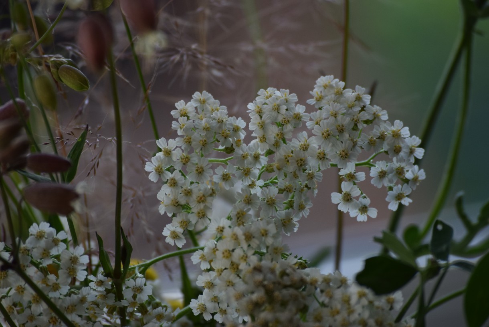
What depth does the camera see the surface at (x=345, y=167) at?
16.8 cm
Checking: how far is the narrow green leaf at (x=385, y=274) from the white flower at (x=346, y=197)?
2.1 cm
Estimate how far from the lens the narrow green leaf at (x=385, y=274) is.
16.1 cm
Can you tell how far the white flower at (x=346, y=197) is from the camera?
17.0 cm
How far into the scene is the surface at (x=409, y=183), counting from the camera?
17.1 cm
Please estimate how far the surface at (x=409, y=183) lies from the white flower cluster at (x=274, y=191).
3.4 cm
